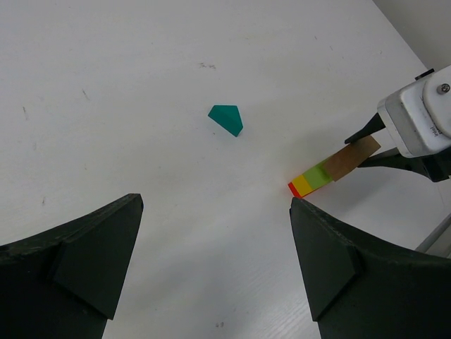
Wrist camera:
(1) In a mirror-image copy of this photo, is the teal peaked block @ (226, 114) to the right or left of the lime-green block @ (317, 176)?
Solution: Right
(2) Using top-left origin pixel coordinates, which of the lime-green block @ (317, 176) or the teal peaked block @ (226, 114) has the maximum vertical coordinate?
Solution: The lime-green block
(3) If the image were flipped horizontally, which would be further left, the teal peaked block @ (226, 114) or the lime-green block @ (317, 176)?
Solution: The lime-green block
